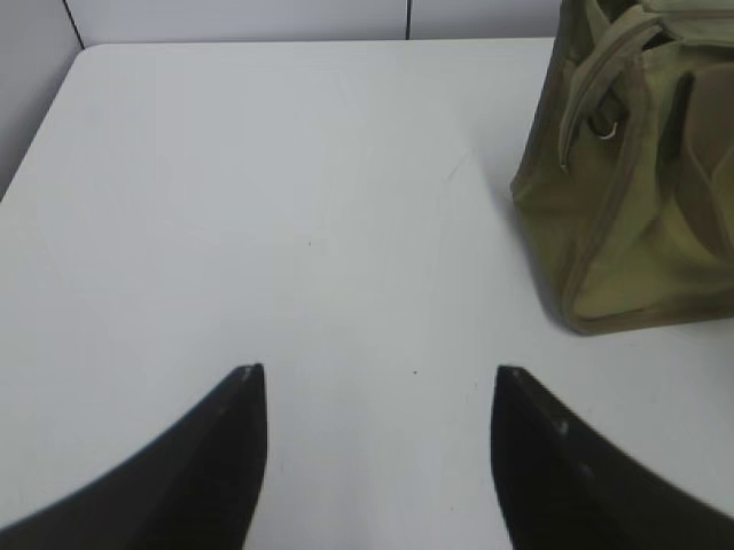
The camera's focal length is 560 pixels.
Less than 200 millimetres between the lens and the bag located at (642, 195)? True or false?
False.
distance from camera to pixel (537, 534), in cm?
That's 9 centimetres.
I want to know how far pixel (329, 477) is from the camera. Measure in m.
Approximately 0.34 metres.
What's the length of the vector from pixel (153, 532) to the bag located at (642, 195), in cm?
Roughly 34 centimetres.
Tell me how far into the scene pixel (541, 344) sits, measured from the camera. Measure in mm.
Looks like 402 millimetres.
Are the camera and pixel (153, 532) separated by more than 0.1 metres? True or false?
False.
